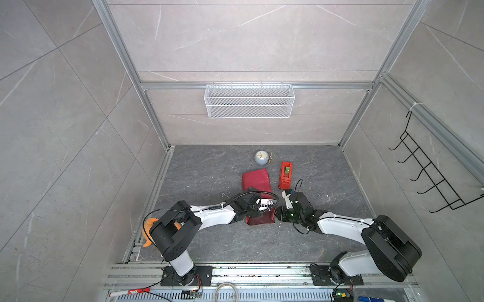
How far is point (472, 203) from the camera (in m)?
0.553
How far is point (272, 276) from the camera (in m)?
0.766
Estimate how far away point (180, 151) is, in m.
1.194
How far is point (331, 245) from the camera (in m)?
0.835
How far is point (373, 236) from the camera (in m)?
0.449
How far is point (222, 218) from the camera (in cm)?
60.2
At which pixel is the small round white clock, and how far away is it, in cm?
(261, 157), 111.0 cm
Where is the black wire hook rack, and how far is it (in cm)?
(441, 184), 64.3 cm
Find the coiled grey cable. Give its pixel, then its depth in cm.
(218, 284), 73.1 cm
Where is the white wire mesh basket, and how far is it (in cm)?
(218, 104), 95.2 cm
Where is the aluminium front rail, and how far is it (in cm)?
(250, 282), 74.2 cm
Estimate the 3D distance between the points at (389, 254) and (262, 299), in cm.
50.1
